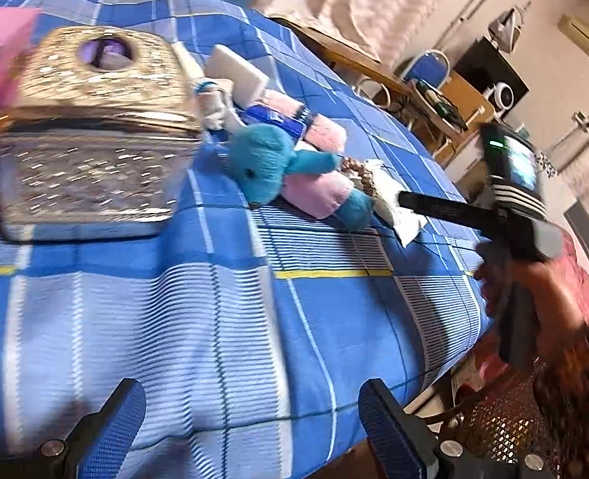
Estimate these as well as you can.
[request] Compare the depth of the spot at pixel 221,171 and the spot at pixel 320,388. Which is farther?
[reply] The farther one is the spot at pixel 221,171.
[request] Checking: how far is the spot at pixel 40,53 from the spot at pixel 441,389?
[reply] Straight line: 50.8 inches.
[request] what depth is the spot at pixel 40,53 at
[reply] The camera is 5.1 inches from the spot at pixel 40,53.
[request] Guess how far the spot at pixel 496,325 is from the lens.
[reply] Its depth is about 9.9 inches.
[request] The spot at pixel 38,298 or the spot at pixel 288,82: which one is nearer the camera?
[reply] the spot at pixel 38,298
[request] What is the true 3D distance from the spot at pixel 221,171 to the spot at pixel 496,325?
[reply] It comes to 11.3 inches.
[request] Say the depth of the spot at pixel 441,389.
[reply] The camera is 39.3 inches from the spot at pixel 441,389.
